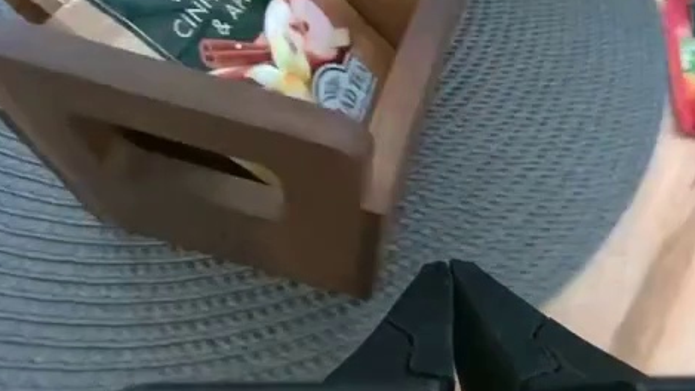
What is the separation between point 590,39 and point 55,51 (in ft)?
0.56

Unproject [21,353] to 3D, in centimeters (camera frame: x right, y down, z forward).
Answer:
(-7.3, 3.6, 11.7)

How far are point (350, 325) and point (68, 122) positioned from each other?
7.4 cm

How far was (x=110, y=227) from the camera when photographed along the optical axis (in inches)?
5.27

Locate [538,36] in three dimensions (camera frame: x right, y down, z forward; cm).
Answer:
(7.3, -6.1, 17.5)

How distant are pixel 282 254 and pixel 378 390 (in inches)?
3.18

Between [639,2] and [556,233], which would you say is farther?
[639,2]

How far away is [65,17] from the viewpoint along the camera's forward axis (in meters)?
0.11

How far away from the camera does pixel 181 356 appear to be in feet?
0.38

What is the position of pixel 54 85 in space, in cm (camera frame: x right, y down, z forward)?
(-4.9, -1.9, 8.6)

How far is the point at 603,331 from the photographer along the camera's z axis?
0.390 feet

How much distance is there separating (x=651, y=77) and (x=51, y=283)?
200 mm

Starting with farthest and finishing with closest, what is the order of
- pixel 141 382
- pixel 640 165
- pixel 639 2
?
1. pixel 639 2
2. pixel 640 165
3. pixel 141 382

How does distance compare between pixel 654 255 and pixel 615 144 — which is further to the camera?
pixel 615 144

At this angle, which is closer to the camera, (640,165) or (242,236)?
(242,236)

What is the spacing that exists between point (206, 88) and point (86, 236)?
7.4 cm

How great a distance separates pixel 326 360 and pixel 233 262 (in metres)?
0.04

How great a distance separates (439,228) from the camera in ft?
0.44

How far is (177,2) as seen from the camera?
11.5 cm

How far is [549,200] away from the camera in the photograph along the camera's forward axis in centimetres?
13.8

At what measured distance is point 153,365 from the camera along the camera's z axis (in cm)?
11.5

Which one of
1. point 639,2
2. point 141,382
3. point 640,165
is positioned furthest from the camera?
point 639,2

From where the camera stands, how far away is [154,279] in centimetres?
12.5
